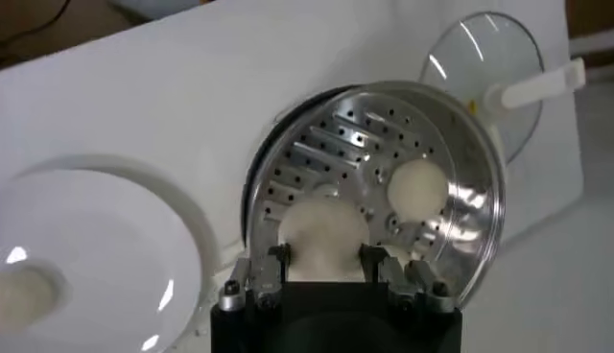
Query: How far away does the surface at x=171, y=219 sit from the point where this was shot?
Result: 17.8 inches.
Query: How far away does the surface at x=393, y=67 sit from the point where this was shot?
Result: 20.7 inches.
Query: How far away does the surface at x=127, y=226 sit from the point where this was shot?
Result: 17.7 inches.
